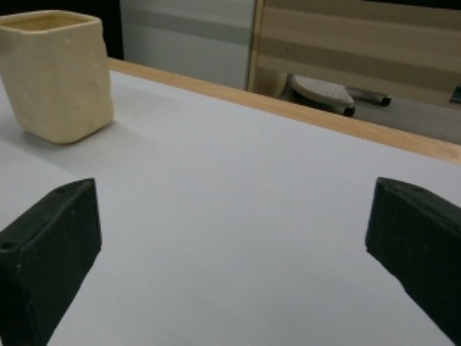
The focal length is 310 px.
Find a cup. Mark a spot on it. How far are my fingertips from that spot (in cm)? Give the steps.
Where the fingertips would meet: pixel (231, 196), depth ≈ 11.2 cm
Cup: pixel (52, 72), depth ≈ 26.7 cm
Forward = object depth - fingertip depth = 26.7 - 11.2 = 15.5 cm
Right of the fingertips ≈ -14.1 cm
Down from the fingertips ≈ -9.5 cm
Total distance = √(forward² + right² + down²) = √(15.5² + (-14.1)² + (-9.5)²) = 23.0 cm
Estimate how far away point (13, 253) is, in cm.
5.9
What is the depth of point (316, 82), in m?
1.902
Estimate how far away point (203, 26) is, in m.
1.465
